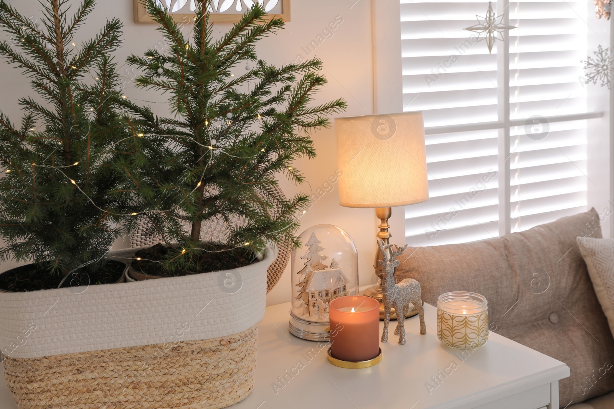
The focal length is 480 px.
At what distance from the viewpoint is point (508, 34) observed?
5.16ft

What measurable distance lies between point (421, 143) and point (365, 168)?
15cm

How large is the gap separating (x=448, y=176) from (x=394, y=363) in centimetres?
77

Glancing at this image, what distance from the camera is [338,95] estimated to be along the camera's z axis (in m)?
1.32

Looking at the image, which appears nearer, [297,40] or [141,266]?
[141,266]

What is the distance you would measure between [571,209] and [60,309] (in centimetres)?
173

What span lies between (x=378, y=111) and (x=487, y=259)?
1.70 feet

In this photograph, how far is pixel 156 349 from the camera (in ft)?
2.30

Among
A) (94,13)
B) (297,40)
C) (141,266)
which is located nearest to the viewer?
(141,266)

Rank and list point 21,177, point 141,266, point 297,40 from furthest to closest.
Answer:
point 297,40 → point 141,266 → point 21,177

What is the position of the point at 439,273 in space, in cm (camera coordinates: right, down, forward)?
(35, 19, 130)

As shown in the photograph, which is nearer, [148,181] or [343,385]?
[148,181]

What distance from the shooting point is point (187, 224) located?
1.09 m

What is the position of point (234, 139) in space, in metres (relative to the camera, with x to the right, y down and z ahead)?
(-0.11, -0.10, 0.77)

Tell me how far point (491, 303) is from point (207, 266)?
0.90 m

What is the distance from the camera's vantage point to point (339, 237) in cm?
117

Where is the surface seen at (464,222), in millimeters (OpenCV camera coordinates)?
(515, 58, 1583)

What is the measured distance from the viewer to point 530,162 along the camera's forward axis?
1685mm

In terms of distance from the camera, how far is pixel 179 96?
2.15 feet

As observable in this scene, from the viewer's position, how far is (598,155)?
178cm

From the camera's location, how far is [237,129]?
0.77 m

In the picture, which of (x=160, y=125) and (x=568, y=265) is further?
(x=568, y=265)

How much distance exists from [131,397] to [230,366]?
147mm
